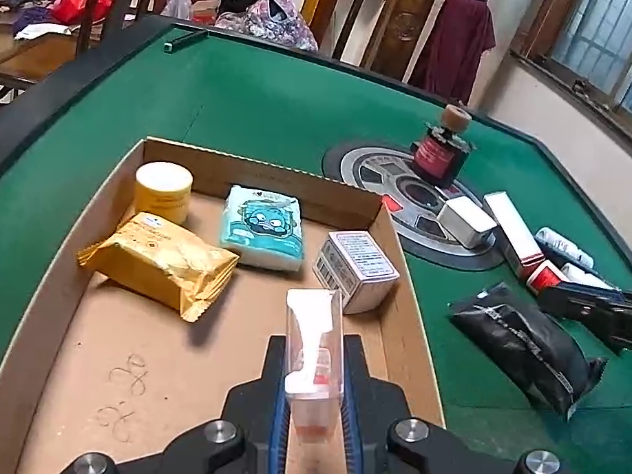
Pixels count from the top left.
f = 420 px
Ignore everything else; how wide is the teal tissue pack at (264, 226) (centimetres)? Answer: 5.7 centimetres
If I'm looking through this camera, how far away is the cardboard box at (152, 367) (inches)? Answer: 8.0 inches
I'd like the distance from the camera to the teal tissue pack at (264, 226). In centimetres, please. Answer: 29.0 centimetres
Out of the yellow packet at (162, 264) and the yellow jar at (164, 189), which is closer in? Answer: the yellow packet
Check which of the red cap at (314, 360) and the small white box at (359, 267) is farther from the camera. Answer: the small white box
